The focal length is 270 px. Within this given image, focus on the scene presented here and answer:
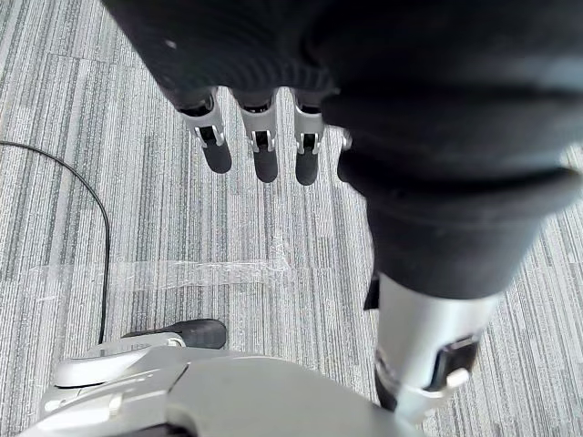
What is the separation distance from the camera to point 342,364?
1.997 feet

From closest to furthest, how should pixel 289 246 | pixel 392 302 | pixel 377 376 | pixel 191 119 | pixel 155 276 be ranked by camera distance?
pixel 392 302 → pixel 377 376 → pixel 191 119 → pixel 155 276 → pixel 289 246

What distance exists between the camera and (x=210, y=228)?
600 mm

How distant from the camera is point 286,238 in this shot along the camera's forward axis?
2.114 feet

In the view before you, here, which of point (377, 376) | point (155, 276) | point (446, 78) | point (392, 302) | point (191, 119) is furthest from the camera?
point (155, 276)

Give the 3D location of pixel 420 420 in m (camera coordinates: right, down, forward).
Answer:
(0.041, 0.065, 0.092)

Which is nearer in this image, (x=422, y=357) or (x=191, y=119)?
(x=422, y=357)

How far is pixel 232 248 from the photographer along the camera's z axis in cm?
60.1

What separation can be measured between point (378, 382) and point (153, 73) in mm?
114

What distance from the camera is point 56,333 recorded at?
19.16 inches

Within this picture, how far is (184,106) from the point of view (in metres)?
0.10

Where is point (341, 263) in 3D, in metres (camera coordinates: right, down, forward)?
(0.104, 0.090, 0.674)

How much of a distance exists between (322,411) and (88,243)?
602mm

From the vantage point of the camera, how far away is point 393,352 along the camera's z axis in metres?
0.08

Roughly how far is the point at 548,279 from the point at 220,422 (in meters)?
1.25

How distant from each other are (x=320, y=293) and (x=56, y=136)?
2.111 feet

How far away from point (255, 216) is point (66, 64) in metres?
0.52

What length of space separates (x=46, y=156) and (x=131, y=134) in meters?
0.16

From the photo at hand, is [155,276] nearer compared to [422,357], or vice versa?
[422,357]

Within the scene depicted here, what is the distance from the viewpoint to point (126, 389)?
0.11m

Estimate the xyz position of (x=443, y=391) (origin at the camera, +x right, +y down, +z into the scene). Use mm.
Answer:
(42, 48, 81)

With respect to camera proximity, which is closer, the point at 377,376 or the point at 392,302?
the point at 392,302

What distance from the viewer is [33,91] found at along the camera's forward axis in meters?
0.56
